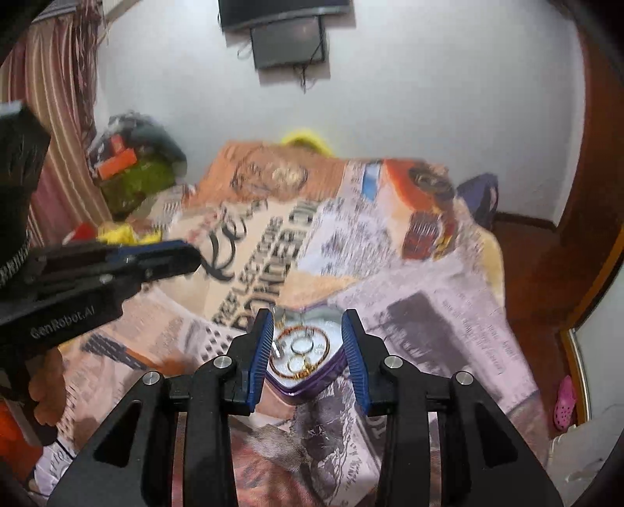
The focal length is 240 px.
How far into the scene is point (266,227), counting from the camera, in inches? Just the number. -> 15.8
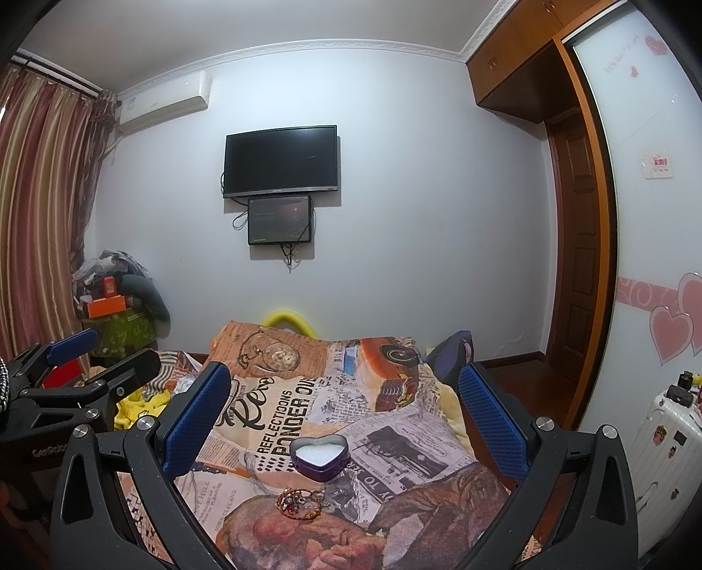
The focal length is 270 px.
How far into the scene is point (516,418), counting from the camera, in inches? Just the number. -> 2.8
